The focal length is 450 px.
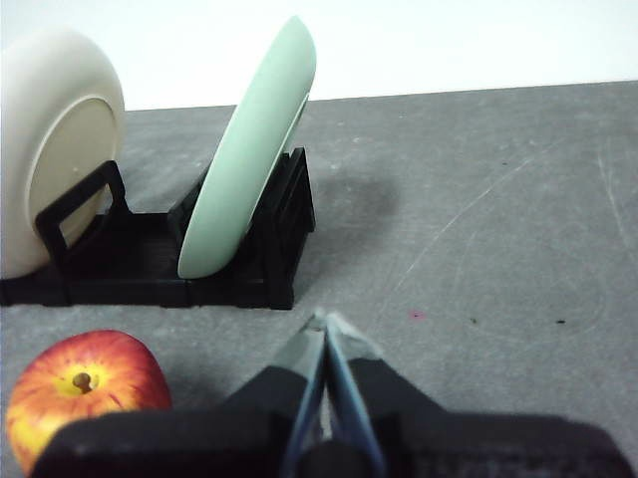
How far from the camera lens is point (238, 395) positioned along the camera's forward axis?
8.5cm

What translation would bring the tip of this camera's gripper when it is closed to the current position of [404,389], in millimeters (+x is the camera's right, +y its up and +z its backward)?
(15, -4, 46)

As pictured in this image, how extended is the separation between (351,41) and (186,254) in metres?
0.548

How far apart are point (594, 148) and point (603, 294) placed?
247 millimetres

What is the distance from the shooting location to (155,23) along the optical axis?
72.5 centimetres

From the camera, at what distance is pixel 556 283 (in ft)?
1.032

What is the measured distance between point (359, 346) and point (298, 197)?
26.2 centimetres

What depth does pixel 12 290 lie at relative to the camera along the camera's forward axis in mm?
353

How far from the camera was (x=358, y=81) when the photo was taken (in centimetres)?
72.9

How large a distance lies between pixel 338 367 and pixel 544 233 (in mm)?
317

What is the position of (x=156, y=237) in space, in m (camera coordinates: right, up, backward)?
(-0.161, 0.000, -0.423)

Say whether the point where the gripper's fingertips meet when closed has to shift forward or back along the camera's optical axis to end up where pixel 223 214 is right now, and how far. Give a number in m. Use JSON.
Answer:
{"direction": "forward", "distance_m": 0.114}

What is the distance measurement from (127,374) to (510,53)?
2.234ft

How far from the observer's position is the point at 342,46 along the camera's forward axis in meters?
0.704

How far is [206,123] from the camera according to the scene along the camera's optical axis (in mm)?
702

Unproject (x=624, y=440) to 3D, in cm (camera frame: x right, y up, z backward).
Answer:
(14.4, -9.9, -21.8)

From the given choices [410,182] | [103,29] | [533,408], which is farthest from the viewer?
[103,29]

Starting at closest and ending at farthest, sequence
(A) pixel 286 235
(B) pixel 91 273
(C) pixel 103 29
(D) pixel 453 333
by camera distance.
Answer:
1. (D) pixel 453 333
2. (A) pixel 286 235
3. (B) pixel 91 273
4. (C) pixel 103 29

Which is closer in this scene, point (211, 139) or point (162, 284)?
point (162, 284)

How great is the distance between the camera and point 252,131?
0.239 meters

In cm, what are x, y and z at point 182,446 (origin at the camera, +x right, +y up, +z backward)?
(-1.7, -2.4, -5.3)

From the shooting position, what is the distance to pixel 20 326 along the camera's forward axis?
34.0 centimetres

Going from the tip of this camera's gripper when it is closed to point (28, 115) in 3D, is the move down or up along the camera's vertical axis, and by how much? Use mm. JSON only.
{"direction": "up", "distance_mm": 102}

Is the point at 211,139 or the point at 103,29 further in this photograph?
the point at 103,29

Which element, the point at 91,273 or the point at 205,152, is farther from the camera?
the point at 205,152

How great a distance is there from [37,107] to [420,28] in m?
0.557

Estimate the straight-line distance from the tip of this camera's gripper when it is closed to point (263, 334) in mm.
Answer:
182
